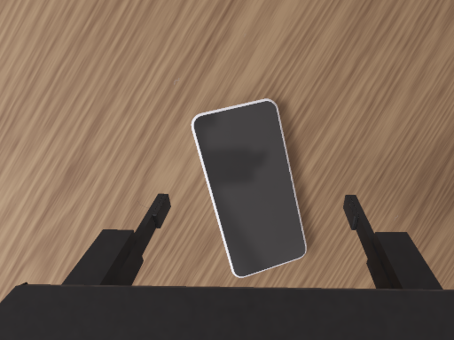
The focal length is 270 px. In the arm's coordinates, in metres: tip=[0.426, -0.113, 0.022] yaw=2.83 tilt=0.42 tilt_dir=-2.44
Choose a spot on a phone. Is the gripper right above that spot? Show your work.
Phone: pixel (251, 185)
Where the gripper would land: (236, 169)
Offset right in the image ~ 0.013 m
Offset up in the image ~ -0.015 m
Image right, in the arm's axes = (cos(yaw), sin(yaw)) = (cos(2.83), sin(2.83)) = (-0.952, 0.307)
Image up, in the arm's axes = (-sin(yaw), cos(yaw)) = (-0.307, -0.952)
Move = offset right * image right + offset up * image up = 0.013 * (-0.952, 0.307) + (-0.015) * (-0.307, -0.952) = (-0.008, 0.018) m
Goal = tip + move = (0.426, -0.113) + (-0.008, 0.018) = (0.418, -0.095) m
Distance to move = sqrt((-0.008)**2 + 0.018**2) = 0.01970 m
Lined up (within 0.02 m)? 0.01970 < 0.02, so yes
